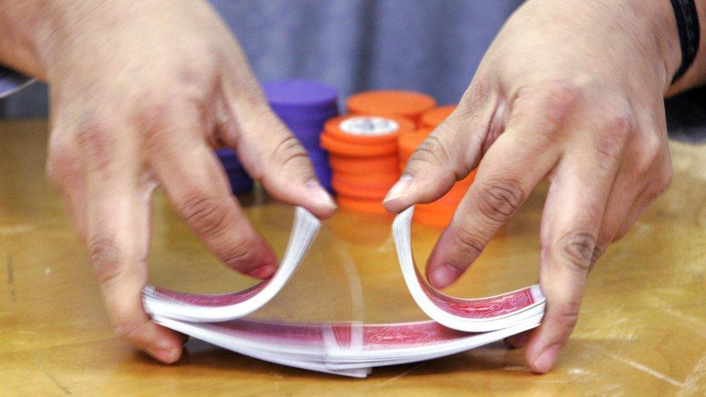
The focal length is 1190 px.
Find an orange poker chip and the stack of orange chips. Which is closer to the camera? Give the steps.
Orange poker chip: pixel (390, 103), depth ~ 52.9 cm
Stack of orange chips: pixel (453, 194), depth ~ 46.1 cm
Depths: 46.1 < 52.9
Closer: stack of orange chips
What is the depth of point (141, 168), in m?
0.36
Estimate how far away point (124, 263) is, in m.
0.36
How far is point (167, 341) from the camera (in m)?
0.36
